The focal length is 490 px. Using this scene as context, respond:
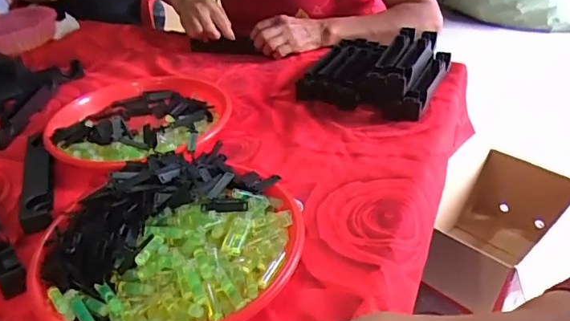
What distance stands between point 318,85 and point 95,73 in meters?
0.422

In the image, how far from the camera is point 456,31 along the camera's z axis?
257.9 cm

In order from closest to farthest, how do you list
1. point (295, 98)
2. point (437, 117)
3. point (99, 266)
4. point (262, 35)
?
point (99, 266) → point (437, 117) → point (295, 98) → point (262, 35)

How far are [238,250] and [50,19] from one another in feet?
2.793

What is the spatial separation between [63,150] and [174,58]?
34.4cm

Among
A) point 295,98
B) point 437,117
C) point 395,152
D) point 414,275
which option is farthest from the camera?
point 295,98

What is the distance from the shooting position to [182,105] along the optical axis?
0.733 metres

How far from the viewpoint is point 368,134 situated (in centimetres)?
66.8

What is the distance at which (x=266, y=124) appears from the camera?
0.698 meters

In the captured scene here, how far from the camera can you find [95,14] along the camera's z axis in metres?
1.264

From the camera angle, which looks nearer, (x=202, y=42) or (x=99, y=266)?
(x=99, y=266)

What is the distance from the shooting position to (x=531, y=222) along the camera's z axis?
4.205 ft

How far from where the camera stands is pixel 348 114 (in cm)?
71.1

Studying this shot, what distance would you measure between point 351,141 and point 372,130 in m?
0.042

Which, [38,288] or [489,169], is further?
[489,169]

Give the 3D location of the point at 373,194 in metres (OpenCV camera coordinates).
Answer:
(0.100, 0.039, 0.553)

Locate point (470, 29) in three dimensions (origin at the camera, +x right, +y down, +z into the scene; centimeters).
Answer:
(100.7, -71.4, 265.7)

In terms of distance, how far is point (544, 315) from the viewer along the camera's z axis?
0.806ft

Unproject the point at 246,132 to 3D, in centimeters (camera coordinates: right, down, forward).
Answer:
(-5.4, -4.0, 68.0)

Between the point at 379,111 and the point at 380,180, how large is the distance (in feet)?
0.537

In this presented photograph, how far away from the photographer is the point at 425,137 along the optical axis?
656 mm

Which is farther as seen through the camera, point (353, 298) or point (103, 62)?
point (103, 62)

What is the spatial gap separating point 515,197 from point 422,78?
0.686 metres
